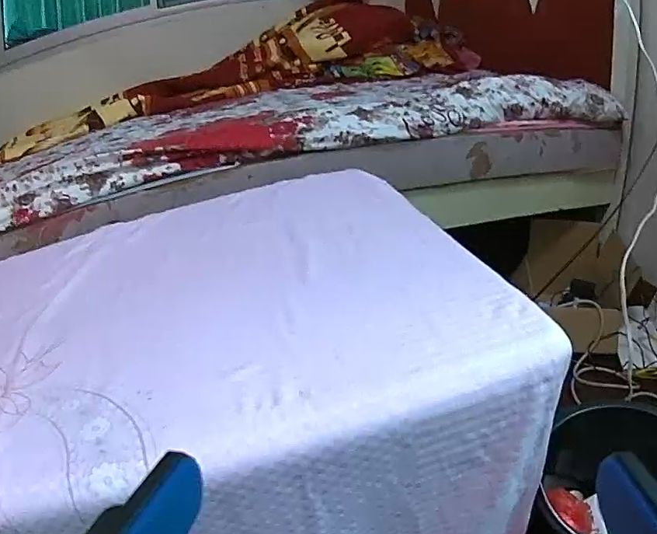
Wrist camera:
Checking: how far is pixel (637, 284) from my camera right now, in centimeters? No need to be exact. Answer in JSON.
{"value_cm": 107}

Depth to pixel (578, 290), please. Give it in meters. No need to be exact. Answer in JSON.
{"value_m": 1.09}

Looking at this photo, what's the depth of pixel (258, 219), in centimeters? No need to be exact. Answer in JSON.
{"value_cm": 64}

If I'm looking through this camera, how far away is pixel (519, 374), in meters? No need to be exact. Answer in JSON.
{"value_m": 0.32}

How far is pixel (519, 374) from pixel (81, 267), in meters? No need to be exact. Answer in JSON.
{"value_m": 0.56}

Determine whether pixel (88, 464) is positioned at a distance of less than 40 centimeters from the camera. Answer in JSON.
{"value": true}

